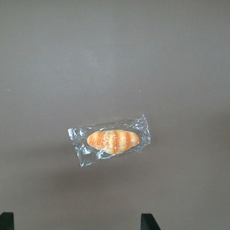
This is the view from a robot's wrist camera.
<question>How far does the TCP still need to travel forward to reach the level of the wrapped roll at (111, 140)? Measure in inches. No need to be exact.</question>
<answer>Looking down the gripper's axis, the fingertips are behind the wrapped roll at (111, 140) by 15 inches.</answer>
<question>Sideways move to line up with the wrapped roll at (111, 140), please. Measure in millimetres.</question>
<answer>To be in line with the wrapped roll at (111, 140), the fingertips should slide 64 millimetres to the right.</answer>
